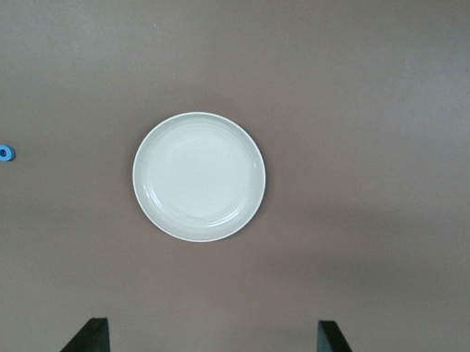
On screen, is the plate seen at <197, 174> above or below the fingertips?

Above

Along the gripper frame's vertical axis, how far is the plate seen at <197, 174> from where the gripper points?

53 mm up

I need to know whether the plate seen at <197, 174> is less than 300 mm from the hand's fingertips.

No

